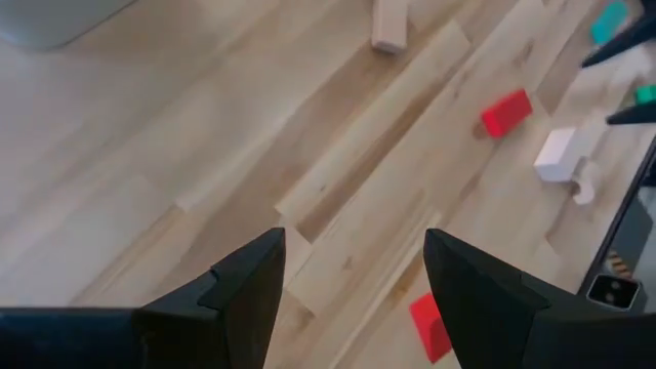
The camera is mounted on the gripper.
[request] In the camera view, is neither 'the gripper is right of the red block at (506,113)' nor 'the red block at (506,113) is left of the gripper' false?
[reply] no
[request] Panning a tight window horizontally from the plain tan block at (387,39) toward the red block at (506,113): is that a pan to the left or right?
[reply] right
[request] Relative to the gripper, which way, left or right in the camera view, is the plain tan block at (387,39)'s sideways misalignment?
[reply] right
